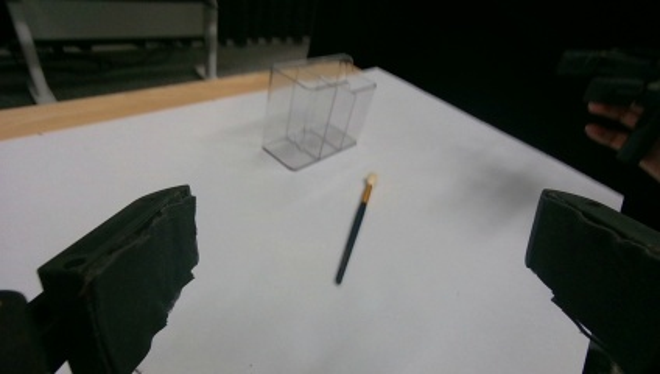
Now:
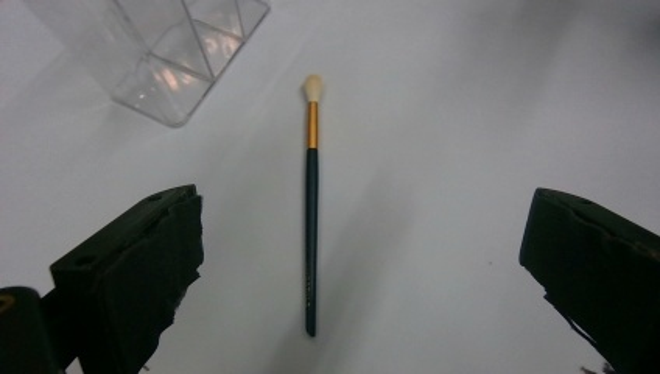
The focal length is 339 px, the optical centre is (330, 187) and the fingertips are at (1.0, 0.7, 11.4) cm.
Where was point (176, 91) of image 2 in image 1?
[297, 156]
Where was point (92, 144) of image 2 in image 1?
[241, 163]
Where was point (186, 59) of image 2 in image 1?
[306, 146]
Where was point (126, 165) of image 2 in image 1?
[256, 178]
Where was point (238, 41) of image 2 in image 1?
[335, 149]
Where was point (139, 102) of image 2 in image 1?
[276, 153]
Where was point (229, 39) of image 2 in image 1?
[330, 147]
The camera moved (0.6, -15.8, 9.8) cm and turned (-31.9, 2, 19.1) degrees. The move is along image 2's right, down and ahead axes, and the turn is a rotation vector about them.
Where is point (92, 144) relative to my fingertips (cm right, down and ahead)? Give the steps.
Same point in image 1: (241, 163)
Lens distortion: small
Without the rotation = (241, 163) rotated by (31.9, -2, -19.1) degrees = (170, -12)
Disparity in y = -12 − 144 = -156 px
Pixels from centre = -12 − 187 = -199 px
Depth = (focal length × move down − pixels from centre × move ahead) / disparity = (339 × (-15.8) − (-199) × 9.8) / (-156) = (-5356.2 − (-1950.2)) / (-156) = -3406 / (-156) = 21.8 cm
Right of the camera = (x − centre x) × depth / focal length = (92 − 330) × 21.8 / 339 = -15.3 cm
Down from the camera = (y − centre y) × depth / focal length = (144 − 187) × 21.8 / 339 = -2.8 cm
Offset = (right, down, depth) − fingertips = (-15.3, -2.8, 21.8) − (1.0, 0.7, 11.4) = (-16.3, -3.5, 10.4) cm
Is that point where the fingertips would close? no
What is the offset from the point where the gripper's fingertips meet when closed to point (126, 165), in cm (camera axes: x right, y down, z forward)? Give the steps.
Same point in image 1: (256, 178)
Lens distortion: small
Without the rotation = (256, 178) rotated by (31.9, -2, -19.1) degrees = (196, 2)
Disparity in y = 2 − 165 = -163 px
Pixels from centre = 2 − 187 = -185 px
Depth = (focal length × move down − pixels from centre × move ahead) / disparity = (339 × (-15.8) − (-185) × 9.8) / (-163) = (-5356.2 − (-1813)) / (-163) = -3543.2 / (-163) = 21.7 cm
Right of the camera = (x − centre x) × depth / focal length = (126 − 330) × 21.7 / 339 = -13.1 cm
Down from the camera = (y − centre y) × depth / focal length = (165 − 187) × 21.7 / 339 = -1.4 cm
Offset = (right, down, depth) − fingertips = (-13.1, -1.4, 21.7) − (1.0, 0.7, 11.4) = (-14.1, -2.1, 10.3) cm
Is that point where the fingertips would close? no
